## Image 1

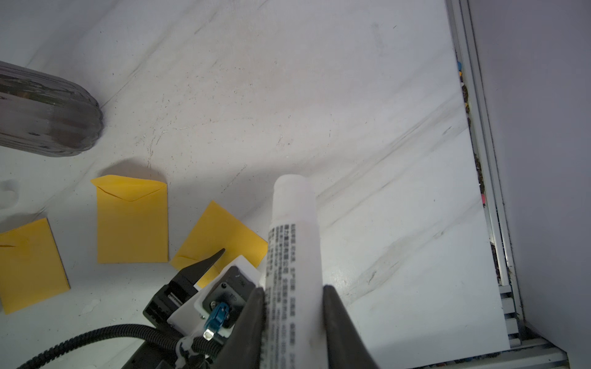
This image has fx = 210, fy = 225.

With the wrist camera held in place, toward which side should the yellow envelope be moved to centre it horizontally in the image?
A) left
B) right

B

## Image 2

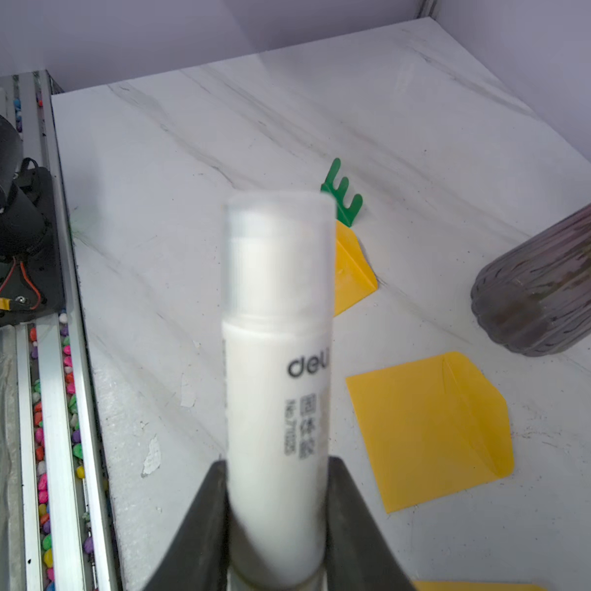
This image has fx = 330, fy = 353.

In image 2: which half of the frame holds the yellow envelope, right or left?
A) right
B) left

A

